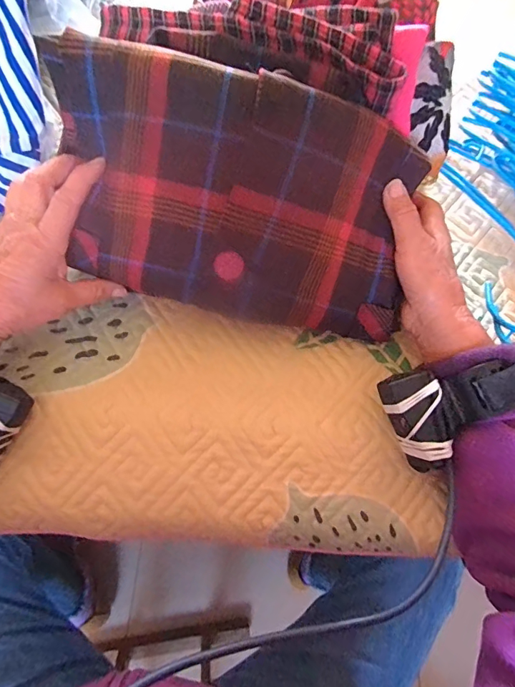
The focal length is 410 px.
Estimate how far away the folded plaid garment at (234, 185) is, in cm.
30.4
